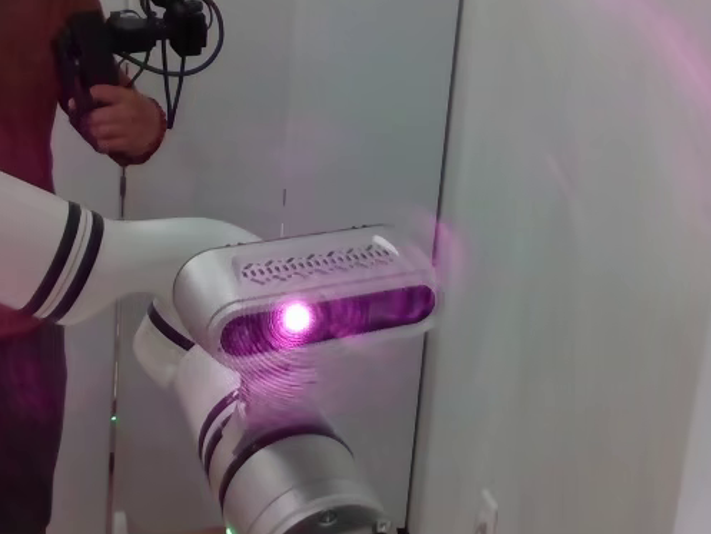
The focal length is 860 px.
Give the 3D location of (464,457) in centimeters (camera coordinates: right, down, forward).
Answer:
(22.8, 39.9, 180.9)

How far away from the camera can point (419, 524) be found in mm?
2125

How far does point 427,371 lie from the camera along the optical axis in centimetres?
212.8

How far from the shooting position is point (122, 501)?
226.5 centimetres

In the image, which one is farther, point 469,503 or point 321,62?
point 321,62

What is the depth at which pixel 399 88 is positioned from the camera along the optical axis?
2.083 m

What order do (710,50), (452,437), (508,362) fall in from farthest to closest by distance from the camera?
(452,437)
(508,362)
(710,50)

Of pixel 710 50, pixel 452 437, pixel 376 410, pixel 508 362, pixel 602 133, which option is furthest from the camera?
pixel 376 410

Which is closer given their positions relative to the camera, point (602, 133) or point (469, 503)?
point (602, 133)

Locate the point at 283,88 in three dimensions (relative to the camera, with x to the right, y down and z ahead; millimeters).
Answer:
(-171, -428, 2077)

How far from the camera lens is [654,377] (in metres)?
1.089

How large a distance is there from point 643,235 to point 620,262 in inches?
2.65

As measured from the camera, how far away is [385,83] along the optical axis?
2082mm

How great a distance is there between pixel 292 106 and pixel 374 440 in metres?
0.864

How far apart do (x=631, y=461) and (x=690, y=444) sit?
35.4 centimetres

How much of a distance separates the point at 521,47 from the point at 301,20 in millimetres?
626

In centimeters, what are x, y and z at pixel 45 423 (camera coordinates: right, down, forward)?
(-46.0, 23.1, 130.1)

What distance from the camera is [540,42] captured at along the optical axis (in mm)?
1551

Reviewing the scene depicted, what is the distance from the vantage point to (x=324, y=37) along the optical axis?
2.059 m

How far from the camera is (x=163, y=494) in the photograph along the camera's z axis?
2.263m

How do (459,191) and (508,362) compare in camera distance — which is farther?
(459,191)

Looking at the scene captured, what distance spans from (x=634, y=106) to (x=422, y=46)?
944 millimetres

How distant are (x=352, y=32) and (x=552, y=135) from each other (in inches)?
29.93
